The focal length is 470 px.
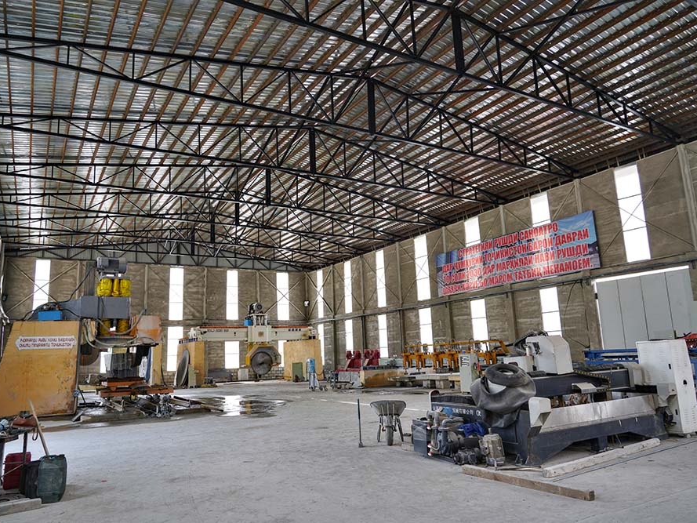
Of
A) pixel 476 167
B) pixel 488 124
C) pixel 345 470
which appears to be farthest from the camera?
pixel 476 167

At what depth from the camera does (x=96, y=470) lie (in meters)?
7.33

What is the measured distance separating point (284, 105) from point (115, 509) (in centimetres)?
1496

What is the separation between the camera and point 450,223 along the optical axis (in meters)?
28.4

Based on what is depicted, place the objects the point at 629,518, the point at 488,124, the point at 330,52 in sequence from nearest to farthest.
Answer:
1. the point at 629,518
2. the point at 330,52
3. the point at 488,124

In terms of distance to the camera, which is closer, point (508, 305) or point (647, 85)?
point (647, 85)

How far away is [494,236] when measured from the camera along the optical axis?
2534 cm

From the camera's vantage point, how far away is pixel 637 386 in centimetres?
844

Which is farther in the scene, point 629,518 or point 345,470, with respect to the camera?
point 345,470

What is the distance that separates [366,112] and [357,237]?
43.6 ft

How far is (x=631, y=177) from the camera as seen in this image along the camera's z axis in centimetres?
1973

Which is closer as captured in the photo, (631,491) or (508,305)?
(631,491)

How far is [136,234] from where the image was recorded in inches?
1291

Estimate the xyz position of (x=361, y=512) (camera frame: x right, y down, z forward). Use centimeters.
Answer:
(14, 265, 496)

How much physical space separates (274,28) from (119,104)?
6.55m

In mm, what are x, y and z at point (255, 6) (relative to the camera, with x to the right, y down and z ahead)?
(-2066, -5684, 10420)

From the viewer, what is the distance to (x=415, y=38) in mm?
12806

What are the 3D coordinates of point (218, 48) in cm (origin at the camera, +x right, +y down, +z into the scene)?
(-385, -631, 1380)

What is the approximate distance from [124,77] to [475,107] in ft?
39.6

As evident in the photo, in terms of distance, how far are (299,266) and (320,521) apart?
3777 centimetres

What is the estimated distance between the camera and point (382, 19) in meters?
13.4

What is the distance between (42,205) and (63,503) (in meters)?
21.8

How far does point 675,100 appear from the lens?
54.7ft
